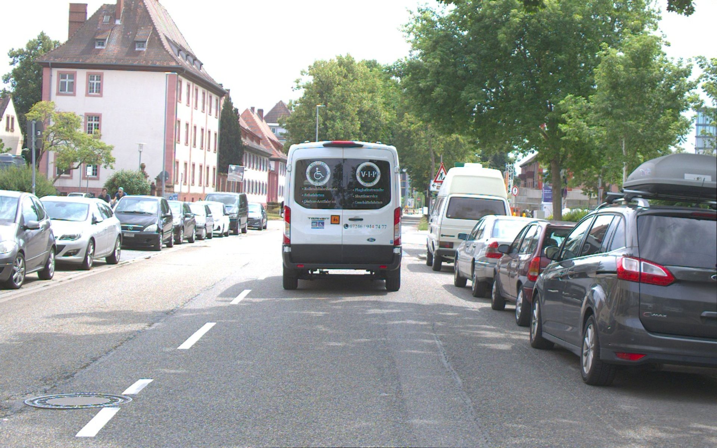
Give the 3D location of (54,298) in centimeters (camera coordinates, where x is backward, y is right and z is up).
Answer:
(-1906, -449, -117)

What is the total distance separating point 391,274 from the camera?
2143 centimetres

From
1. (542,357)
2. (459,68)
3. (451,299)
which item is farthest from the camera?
(459,68)

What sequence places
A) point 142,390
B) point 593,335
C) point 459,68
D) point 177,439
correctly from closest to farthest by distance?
1. point 177,439
2. point 142,390
3. point 593,335
4. point 459,68

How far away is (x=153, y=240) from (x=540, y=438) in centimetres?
2920

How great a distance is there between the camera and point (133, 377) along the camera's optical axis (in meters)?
10.8

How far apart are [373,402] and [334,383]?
110cm

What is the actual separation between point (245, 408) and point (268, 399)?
418 mm

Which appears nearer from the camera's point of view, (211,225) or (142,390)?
(142,390)

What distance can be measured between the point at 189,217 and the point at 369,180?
2331cm

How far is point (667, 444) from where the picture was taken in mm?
8674

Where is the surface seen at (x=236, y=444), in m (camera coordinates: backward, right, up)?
(-7.97, -0.74, -1.39)

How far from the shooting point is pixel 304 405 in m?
9.48

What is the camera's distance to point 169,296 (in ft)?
65.2

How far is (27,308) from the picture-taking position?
57.4ft

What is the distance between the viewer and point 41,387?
10.2 m

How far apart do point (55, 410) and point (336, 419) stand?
199 centimetres

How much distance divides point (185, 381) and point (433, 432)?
9.76ft

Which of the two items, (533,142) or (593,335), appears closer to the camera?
(593,335)

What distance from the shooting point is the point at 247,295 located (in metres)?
20.1

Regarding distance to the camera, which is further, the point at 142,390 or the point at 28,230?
the point at 28,230

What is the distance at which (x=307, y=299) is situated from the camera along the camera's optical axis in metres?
19.5

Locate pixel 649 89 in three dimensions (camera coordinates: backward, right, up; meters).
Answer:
(-33.31, 7.63, 3.37)
